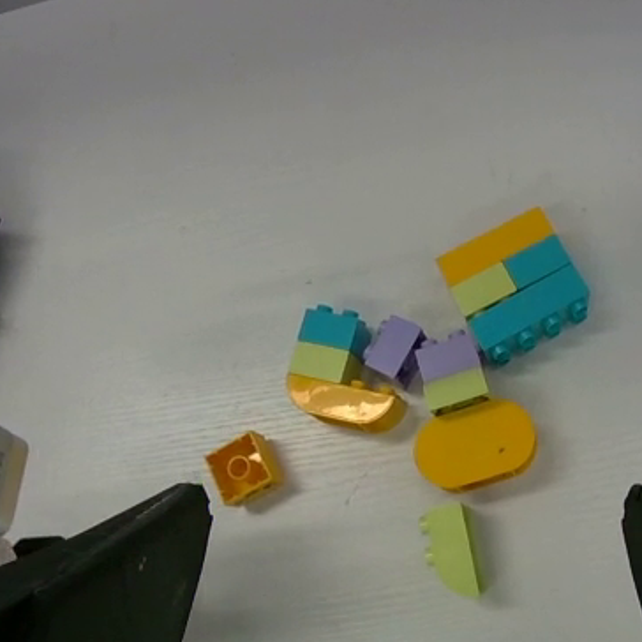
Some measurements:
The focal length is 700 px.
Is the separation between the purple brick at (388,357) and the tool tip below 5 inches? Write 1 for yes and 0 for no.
0
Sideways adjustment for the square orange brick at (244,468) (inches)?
Left: 3.8 inches.
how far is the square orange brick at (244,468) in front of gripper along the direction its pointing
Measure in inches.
About 5.9 inches.
